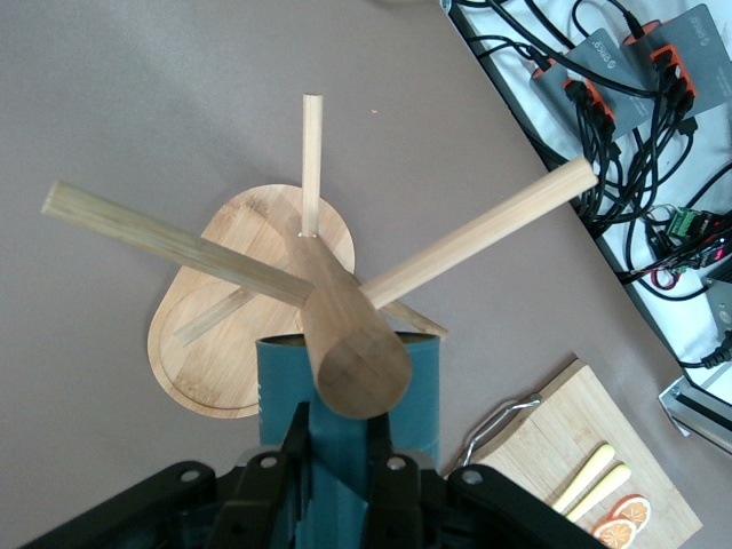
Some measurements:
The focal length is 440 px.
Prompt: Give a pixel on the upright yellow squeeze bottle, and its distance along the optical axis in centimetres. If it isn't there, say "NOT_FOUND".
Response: NOT_FOUND

Prompt: Do you have the cup in sight? True or false?
Response: True.

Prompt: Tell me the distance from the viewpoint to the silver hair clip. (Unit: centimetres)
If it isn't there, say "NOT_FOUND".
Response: NOT_FOUND

